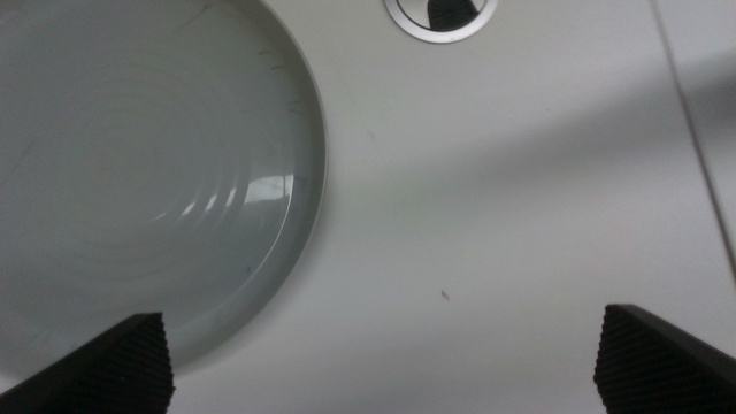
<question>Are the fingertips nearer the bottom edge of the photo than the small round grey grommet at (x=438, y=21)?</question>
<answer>Yes</answer>
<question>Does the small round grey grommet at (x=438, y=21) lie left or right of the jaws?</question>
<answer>Right</answer>
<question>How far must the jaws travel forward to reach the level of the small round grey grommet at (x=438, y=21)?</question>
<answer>16 cm</answer>
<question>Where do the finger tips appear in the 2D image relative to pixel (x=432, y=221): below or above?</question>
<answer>Below</answer>
